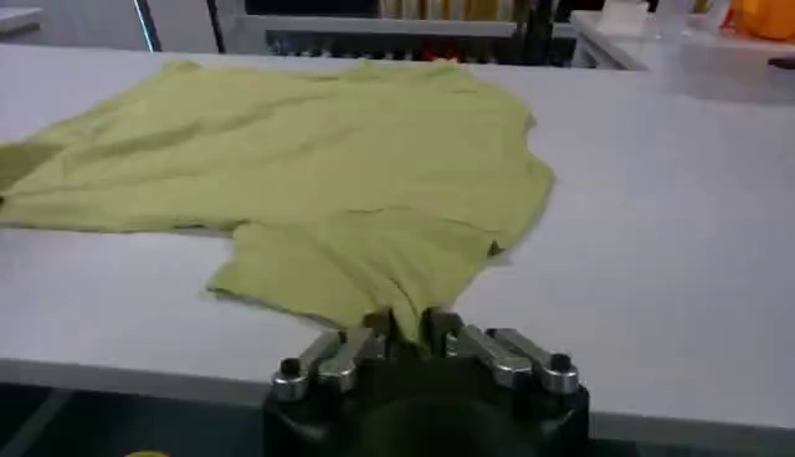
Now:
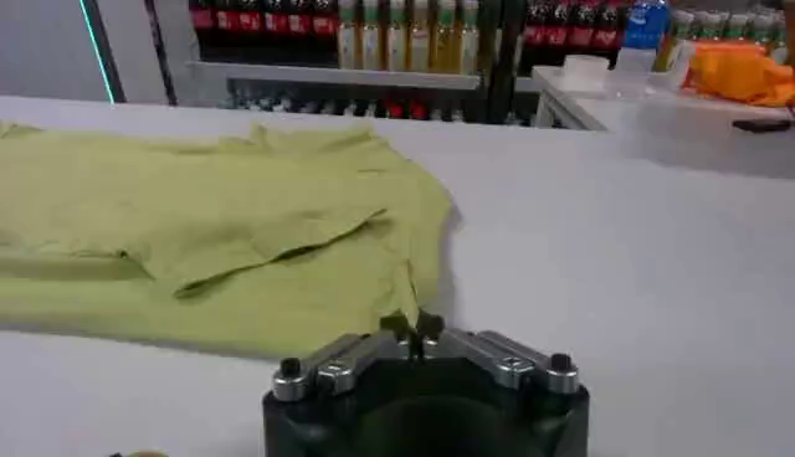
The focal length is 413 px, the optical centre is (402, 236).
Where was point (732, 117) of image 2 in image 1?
[768, 55]
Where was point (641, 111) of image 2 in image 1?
[681, 51]
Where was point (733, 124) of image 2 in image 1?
[769, 62]
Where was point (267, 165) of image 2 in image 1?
[361, 102]
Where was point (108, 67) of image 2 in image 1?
[147, 22]
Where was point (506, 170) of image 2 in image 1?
[561, 104]
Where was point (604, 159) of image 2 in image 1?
[646, 94]
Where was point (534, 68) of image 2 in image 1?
[573, 14]
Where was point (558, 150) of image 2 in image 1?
[605, 88]
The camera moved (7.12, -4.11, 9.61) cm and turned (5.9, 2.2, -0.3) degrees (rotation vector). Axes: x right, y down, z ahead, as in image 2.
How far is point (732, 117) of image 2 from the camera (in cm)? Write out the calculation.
In image 1: (768, 55)
Lens distortion: small
Corrected for the turn = (768, 55) rotated by (-5.9, -2.2, 0.3) degrees = (729, 110)
Parallax in y = 110 - 117 = -7 px, too small to triangulate
Estimated depth ≈ 72.1 cm
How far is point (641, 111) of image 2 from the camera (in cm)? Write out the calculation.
In image 1: (681, 51)
Lens distortion: small
Corrected for the turn = (681, 51) rotated by (-5.9, -2.2, 0.3) degrees = (649, 105)
Parallax in x = 649 - 641 = 8 px, too small to triangulate
Estimated depth ≈ 73.0 cm
